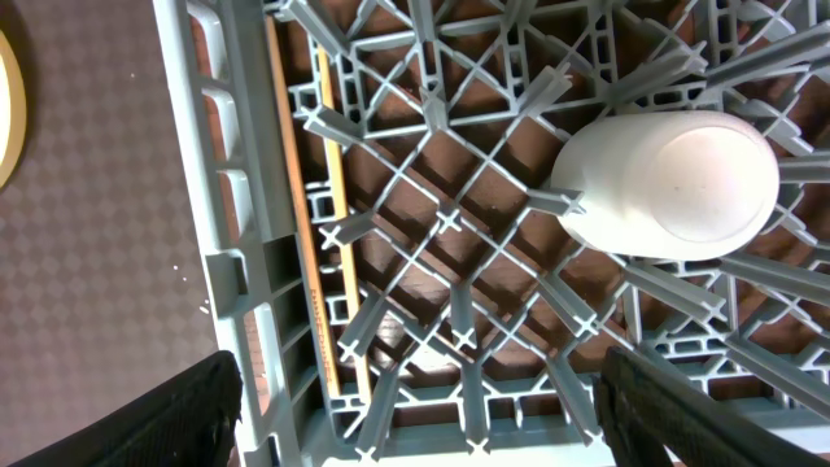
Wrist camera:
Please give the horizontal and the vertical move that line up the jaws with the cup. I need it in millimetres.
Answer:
97 mm right and 22 mm up
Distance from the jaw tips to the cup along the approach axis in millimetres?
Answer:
80 mm
